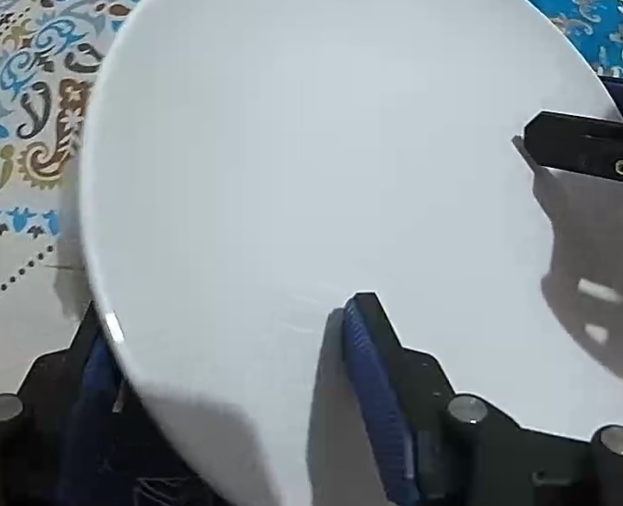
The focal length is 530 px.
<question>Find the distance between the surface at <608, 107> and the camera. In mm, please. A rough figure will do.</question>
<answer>183 mm</answer>
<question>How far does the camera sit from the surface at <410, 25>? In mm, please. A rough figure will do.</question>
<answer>159 mm</answer>
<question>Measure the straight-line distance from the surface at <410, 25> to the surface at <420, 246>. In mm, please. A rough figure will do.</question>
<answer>72 mm</answer>
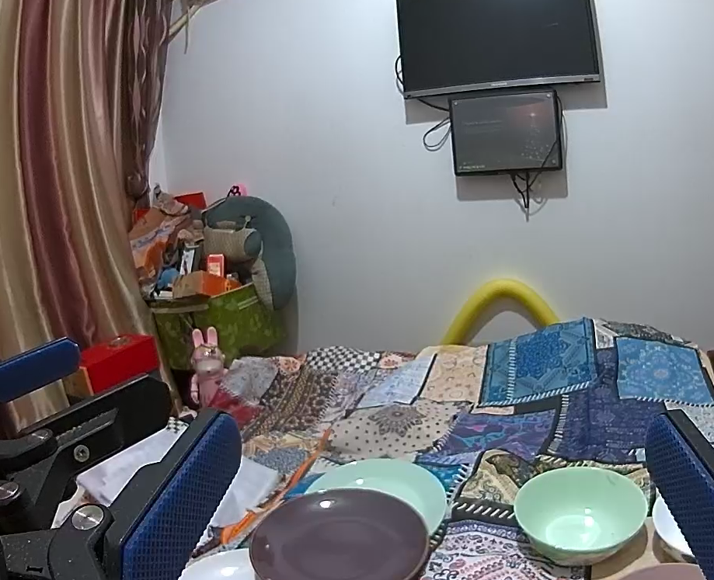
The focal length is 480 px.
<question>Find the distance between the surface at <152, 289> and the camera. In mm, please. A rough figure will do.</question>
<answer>1915 mm</answer>
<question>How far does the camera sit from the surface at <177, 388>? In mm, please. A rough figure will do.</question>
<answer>1904 mm</answer>
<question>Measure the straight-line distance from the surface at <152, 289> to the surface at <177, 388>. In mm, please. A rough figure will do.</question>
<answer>423 mm</answer>
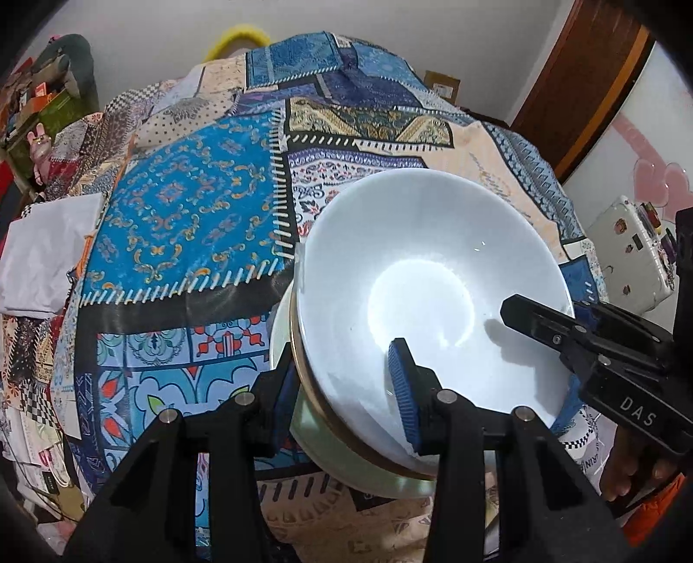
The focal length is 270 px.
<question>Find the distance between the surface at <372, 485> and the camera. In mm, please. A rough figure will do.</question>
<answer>119 mm</answer>
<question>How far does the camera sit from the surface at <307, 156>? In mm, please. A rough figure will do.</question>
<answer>261 mm</answer>
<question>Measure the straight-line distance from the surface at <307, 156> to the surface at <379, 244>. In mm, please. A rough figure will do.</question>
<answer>176 mm</answer>
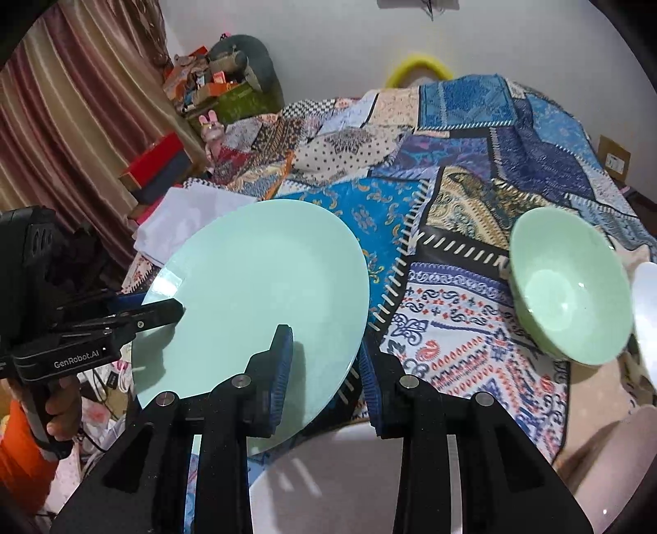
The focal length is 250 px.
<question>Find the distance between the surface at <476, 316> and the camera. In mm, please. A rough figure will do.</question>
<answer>173 mm</answer>
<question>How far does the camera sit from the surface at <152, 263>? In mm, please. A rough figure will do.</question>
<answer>642 mm</answer>
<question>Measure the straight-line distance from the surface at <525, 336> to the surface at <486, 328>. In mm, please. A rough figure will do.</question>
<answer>40 mm</answer>
